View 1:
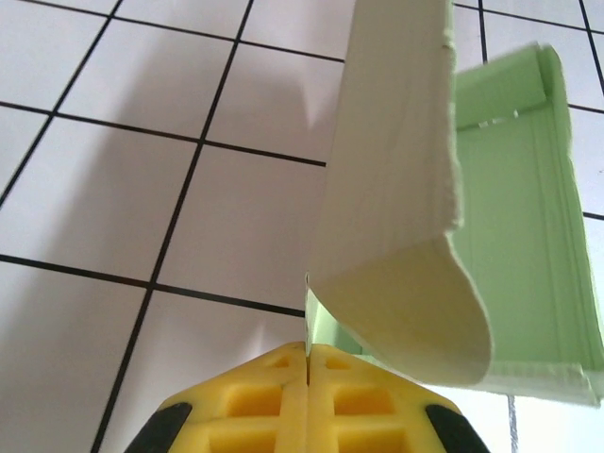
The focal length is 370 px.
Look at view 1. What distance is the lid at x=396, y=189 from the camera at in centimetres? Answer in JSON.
{"estimate_cm": 6.0}

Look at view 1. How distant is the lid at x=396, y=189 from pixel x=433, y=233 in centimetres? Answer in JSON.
{"estimate_cm": 1.2}

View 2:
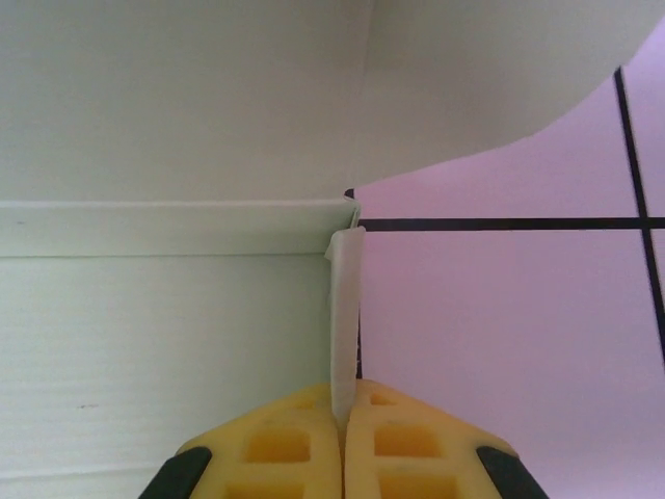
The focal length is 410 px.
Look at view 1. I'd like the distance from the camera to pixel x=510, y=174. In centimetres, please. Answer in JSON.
{"estimate_cm": 17.9}

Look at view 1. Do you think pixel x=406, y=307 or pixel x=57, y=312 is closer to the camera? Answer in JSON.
{"estimate": "pixel x=406, y=307"}

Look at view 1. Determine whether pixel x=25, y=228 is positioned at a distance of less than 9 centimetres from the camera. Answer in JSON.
{"estimate": false}

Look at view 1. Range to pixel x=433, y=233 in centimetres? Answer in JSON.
{"estimate_cm": 5.1}

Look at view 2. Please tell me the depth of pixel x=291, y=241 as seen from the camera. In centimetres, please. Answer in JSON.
{"estimate_cm": 11.6}

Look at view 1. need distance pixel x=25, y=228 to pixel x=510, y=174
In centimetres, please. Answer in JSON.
{"estimate_cm": 26.0}

